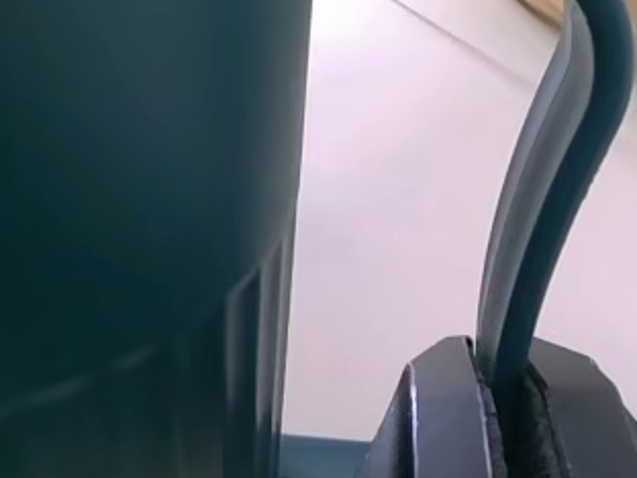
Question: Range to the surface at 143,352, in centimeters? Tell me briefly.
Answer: 6.8 centimetres, roughly.

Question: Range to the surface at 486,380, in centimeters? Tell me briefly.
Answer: 7.9 centimetres, roughly.

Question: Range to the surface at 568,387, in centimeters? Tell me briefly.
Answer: 7.3 centimetres, roughly.

